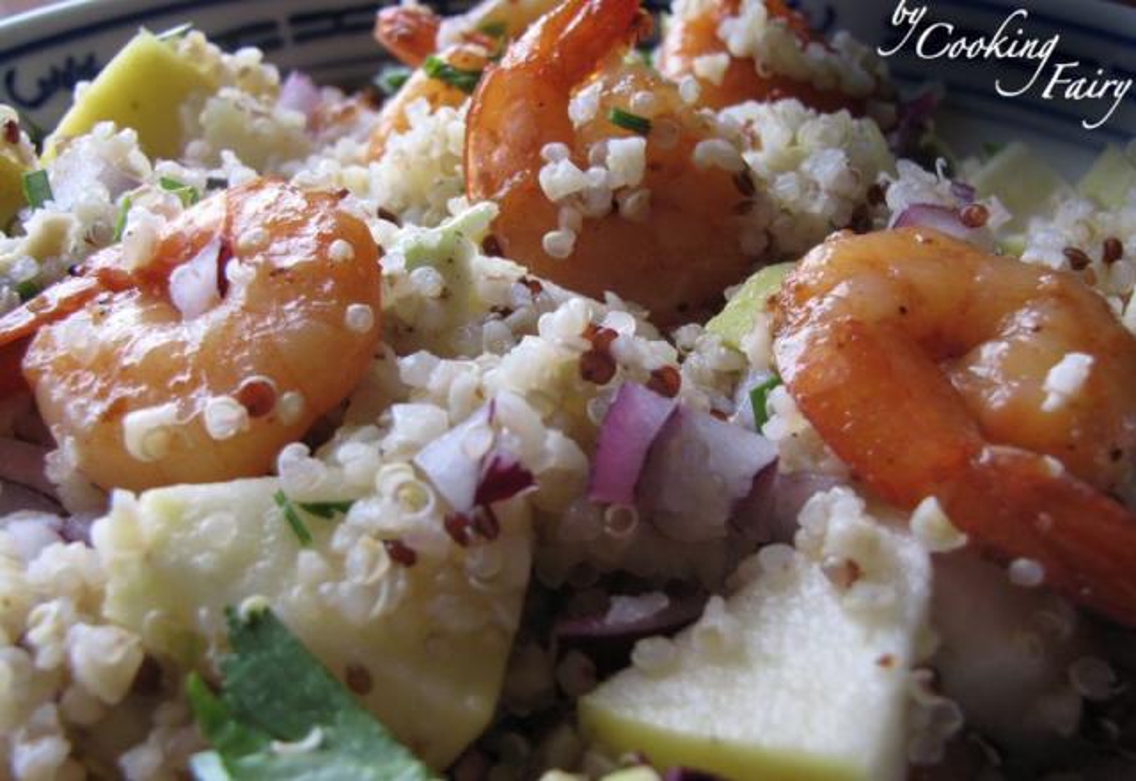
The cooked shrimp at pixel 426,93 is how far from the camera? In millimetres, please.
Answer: I'd say 238 millimetres.
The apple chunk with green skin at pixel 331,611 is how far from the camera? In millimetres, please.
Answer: I'd say 155 millimetres.
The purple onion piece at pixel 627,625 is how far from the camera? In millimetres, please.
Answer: I'd say 162 millimetres.
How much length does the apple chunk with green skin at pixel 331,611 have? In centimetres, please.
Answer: Estimated 3.5 centimetres.
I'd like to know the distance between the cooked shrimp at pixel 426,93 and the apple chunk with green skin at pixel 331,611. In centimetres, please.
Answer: Around 9.9 centimetres, point to point.
